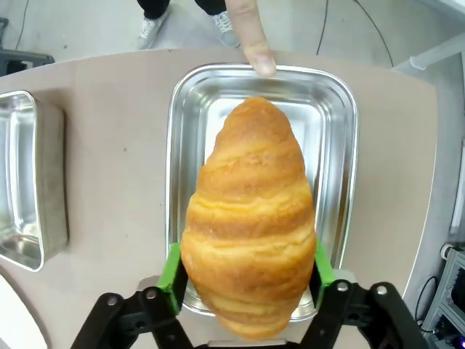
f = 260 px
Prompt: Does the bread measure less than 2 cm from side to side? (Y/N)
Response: N.

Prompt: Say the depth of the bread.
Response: Approx. 10.4 cm.

